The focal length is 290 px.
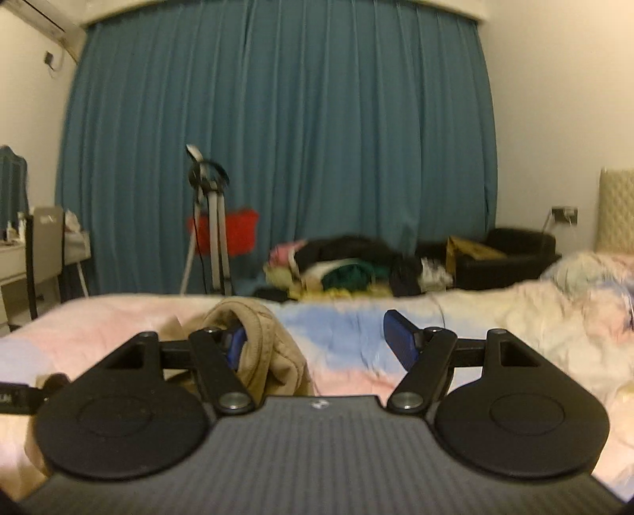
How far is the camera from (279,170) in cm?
167.8

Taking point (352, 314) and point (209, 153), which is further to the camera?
point (209, 153)

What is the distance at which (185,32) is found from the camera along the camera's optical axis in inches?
57.99

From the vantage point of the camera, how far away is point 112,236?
1578mm

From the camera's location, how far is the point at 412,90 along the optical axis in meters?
1.697

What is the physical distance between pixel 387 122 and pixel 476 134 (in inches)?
28.66

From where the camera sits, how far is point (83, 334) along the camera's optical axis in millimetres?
459

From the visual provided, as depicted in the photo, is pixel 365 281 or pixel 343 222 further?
pixel 343 222

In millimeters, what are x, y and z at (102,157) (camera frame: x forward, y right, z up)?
(1505, -1484, 631)

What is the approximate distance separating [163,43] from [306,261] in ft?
6.028

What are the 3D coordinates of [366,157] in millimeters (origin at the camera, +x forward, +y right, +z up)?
(1733, 269, 574)

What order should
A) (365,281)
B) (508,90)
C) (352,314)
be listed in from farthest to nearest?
(508,90), (365,281), (352,314)

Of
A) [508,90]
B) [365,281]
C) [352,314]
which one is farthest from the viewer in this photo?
[508,90]

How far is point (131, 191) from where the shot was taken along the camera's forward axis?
1571mm

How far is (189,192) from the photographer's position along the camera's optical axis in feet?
5.358

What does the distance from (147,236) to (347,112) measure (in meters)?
1.464

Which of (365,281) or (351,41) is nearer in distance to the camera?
(365,281)

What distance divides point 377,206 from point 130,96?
6.061 ft

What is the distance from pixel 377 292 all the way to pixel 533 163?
1.398 meters

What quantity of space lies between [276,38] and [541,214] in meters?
2.074

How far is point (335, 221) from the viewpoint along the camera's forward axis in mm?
1742

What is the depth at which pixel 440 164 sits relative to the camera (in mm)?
1801

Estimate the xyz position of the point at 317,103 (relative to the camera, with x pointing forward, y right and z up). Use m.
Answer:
(1.646, -0.028, 0.897)
